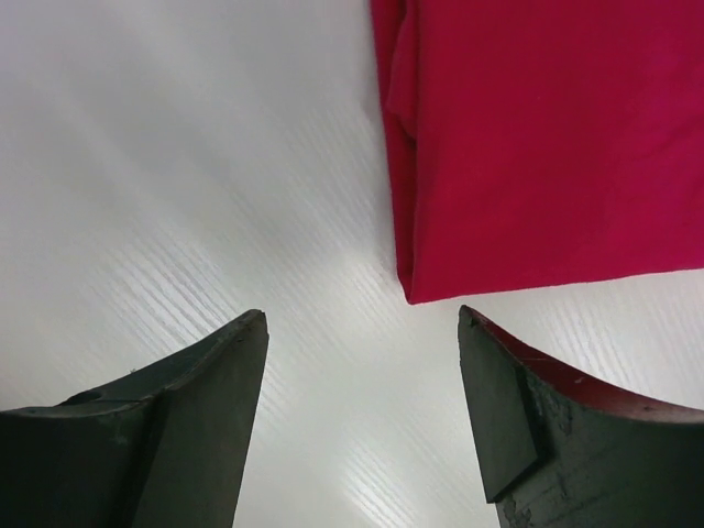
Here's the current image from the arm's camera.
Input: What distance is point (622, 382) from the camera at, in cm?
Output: Its depth is about 27.2 cm.
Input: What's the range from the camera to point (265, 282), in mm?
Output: Close to 208 mm.
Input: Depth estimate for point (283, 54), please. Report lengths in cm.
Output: Around 17.7 cm.
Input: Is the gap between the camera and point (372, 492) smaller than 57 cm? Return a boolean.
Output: True
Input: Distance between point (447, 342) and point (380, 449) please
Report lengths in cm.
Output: Best guess: 7.8 cm.
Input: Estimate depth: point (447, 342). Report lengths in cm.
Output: Roughly 23.8 cm.
